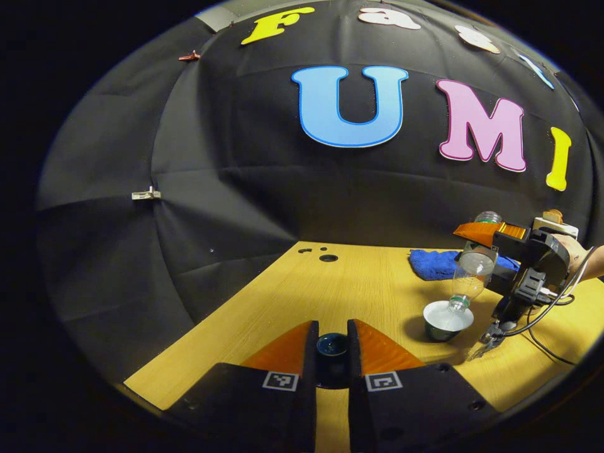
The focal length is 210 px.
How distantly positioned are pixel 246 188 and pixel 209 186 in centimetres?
13.6

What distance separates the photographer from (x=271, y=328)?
29.3 cm

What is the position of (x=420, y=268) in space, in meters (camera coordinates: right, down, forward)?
(0.299, 0.124, 0.438)

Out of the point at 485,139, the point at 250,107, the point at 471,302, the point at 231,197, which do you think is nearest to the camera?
the point at 471,302

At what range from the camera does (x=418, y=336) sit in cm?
23.0

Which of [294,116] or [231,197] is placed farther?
[231,197]

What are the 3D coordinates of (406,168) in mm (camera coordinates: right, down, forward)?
(289, -189, 493)

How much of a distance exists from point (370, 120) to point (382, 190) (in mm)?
235

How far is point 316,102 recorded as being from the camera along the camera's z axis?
47.2cm

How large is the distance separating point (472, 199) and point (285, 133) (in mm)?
621

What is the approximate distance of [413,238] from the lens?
0.582 metres

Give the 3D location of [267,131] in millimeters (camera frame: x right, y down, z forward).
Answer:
(-117, -331, 557)

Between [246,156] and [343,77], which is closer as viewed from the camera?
[343,77]

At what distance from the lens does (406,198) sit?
532 millimetres

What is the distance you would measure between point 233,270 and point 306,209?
0.388m

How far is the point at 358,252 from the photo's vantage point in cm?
62.6

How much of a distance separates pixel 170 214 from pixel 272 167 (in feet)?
1.250

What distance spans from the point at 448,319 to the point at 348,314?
0.176 meters

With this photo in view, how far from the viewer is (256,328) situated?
0.290 meters

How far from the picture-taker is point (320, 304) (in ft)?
1.196

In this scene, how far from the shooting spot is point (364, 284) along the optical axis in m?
0.429

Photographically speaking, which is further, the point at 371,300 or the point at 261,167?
the point at 261,167

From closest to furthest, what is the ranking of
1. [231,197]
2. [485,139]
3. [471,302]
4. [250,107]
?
[471,302]
[485,139]
[250,107]
[231,197]
